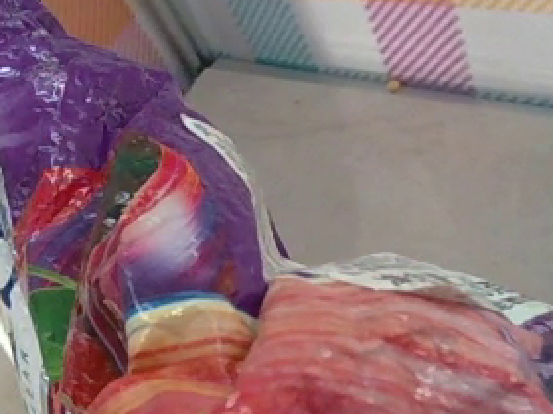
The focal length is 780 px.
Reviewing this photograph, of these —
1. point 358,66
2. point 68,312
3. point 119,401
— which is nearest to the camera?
point 119,401

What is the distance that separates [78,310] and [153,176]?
0.017m

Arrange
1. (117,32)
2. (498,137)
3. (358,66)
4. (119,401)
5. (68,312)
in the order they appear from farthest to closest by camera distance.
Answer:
(117,32)
(358,66)
(498,137)
(68,312)
(119,401)

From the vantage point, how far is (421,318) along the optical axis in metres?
0.073

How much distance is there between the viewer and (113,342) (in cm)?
7.9

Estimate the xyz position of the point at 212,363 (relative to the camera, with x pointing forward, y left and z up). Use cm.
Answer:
(7.1, 0.6, -1.5)

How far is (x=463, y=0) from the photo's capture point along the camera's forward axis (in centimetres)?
63.3

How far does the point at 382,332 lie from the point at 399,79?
2.295 feet

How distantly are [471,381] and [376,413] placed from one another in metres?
0.010

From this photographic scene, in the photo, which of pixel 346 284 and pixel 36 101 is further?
pixel 36 101

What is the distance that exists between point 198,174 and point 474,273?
1.664 ft

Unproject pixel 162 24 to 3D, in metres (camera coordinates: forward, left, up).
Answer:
(0.864, 0.125, 0.199)

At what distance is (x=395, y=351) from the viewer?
6.8 centimetres

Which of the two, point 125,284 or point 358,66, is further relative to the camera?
point 358,66

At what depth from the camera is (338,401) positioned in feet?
0.205

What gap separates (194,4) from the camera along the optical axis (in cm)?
84.3

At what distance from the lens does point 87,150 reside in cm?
9.7

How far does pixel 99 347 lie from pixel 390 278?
0.031 metres

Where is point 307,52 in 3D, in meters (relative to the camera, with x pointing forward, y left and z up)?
(0.798, -0.030, 0.154)

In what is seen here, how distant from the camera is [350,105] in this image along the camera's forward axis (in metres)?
0.738

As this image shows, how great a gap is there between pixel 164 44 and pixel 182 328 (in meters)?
0.840

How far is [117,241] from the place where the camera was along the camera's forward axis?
3.17 inches
